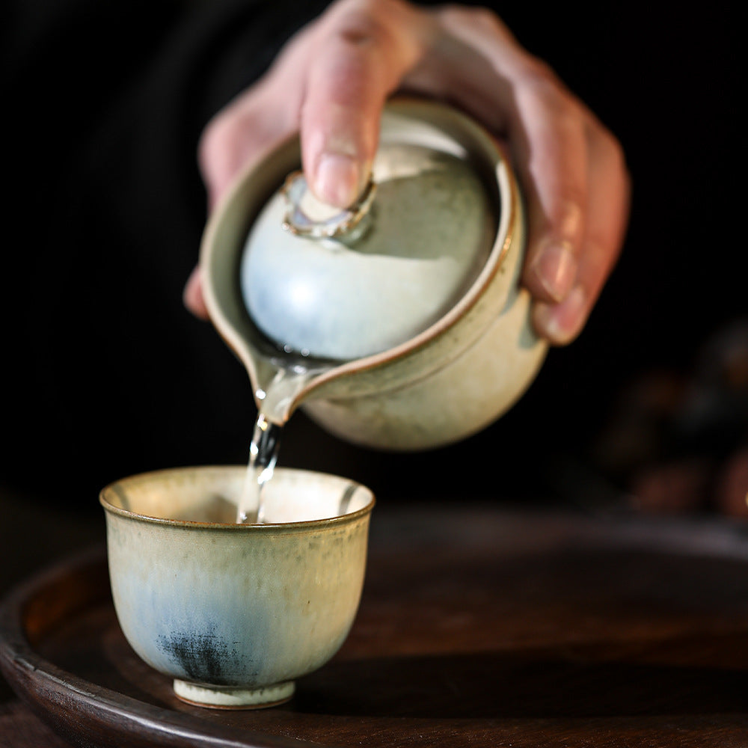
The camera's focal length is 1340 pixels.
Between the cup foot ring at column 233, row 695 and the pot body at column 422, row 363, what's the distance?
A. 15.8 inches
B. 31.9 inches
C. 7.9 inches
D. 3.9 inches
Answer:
D
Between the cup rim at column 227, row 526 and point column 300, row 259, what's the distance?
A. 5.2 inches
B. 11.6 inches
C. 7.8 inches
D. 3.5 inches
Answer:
D
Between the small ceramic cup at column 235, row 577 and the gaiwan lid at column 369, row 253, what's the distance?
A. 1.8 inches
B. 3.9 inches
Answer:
B
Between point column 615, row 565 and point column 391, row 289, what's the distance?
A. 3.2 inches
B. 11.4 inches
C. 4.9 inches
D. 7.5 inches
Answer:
D
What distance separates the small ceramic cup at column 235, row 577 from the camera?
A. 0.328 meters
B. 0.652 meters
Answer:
A
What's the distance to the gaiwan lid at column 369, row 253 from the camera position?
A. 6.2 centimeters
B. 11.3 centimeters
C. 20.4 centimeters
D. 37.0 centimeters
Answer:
D
